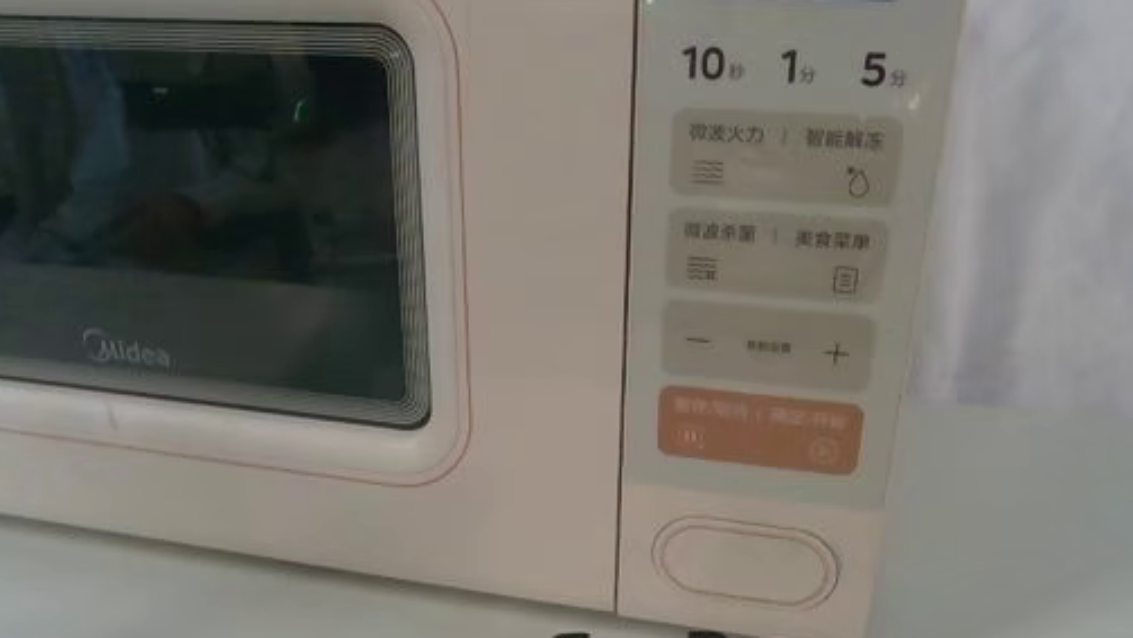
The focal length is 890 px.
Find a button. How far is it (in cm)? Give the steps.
Location: (780, 566)
Opposite edges: (653, 550), (836, 575)
Size in pixels = sqrt((836 - 653)^2 + (575 - 550)^2) = 185 px
Real size: about 5.7 cm
Distance from the camera = focal length * real size / size in pixels = 890 * 5.7 / 185 = 27.4 cm
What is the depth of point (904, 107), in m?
0.219
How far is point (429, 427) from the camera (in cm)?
28.7
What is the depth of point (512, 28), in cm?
23.4
